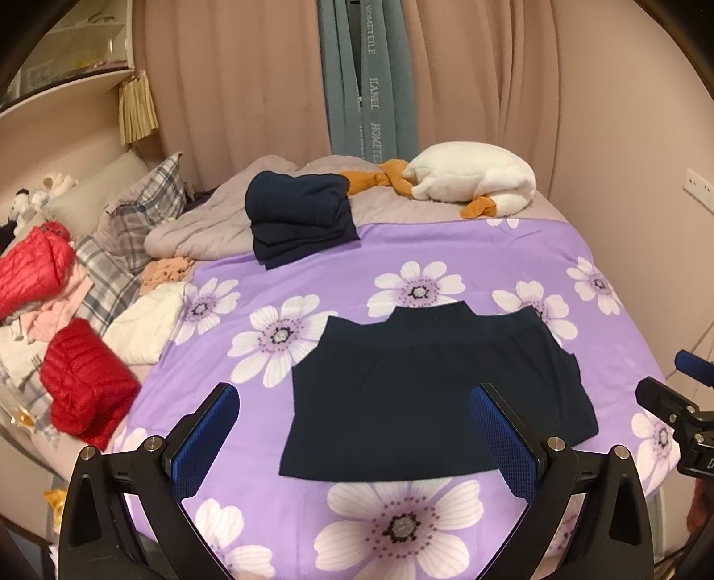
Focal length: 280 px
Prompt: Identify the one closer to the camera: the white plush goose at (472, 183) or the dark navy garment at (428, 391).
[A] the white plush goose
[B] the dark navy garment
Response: B

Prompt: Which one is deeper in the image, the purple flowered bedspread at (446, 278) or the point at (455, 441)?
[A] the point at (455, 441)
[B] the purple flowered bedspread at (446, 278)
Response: B

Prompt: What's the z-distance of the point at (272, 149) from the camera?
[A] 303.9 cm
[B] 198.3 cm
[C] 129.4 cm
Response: C

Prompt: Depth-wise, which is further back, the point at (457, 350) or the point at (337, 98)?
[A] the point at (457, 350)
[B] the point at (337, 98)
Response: B

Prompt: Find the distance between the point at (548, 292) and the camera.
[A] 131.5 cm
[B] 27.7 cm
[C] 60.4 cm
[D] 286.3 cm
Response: C

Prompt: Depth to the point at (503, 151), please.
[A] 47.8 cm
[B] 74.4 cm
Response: B

